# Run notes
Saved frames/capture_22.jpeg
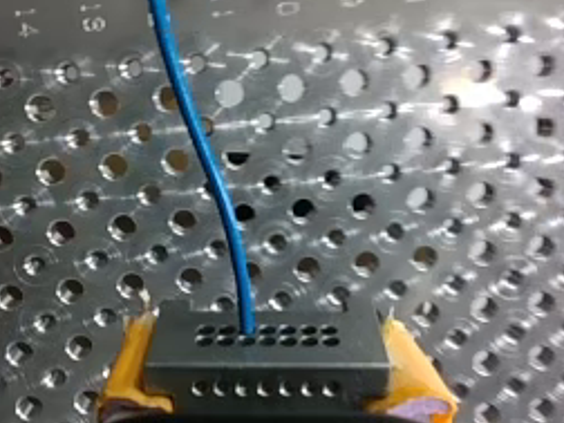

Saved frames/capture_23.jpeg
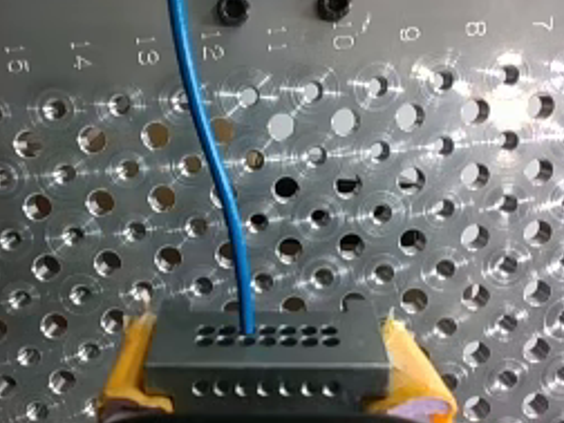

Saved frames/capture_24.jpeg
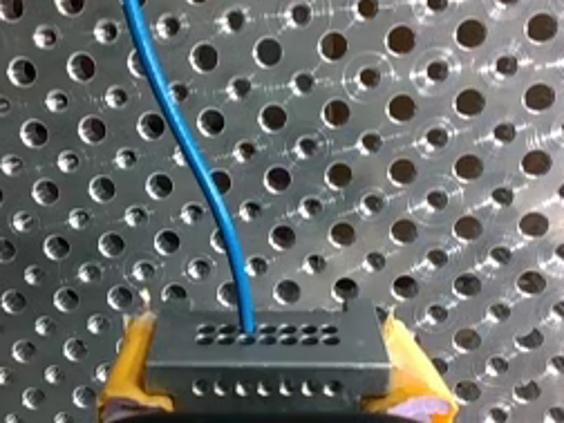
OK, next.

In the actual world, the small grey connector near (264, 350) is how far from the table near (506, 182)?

around 13.2 centimetres

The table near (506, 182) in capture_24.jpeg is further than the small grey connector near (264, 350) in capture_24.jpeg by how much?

around 10.5 centimetres

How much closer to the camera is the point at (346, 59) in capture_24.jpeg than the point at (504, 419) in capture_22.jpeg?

3.4 centimetres

